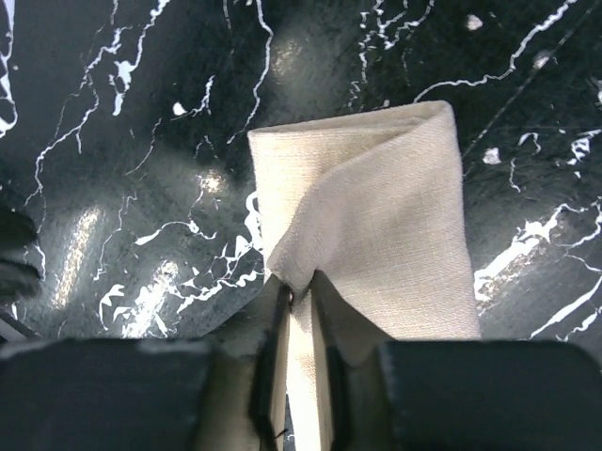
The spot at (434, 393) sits 31 mm from the camera.
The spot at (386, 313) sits 151 mm from the camera.
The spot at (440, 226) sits 138 mm from the camera.
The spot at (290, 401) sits 194 mm from the camera.
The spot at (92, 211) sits 202 mm from the camera.
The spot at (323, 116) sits 154 mm from the camera.
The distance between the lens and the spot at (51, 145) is 194 mm.
